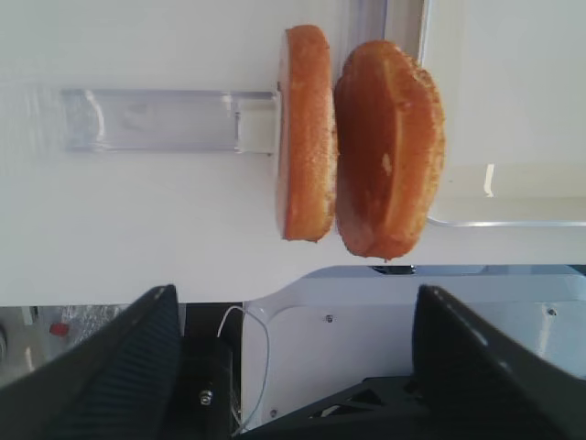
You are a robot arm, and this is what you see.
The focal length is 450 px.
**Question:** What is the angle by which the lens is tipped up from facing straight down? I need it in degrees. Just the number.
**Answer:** 20

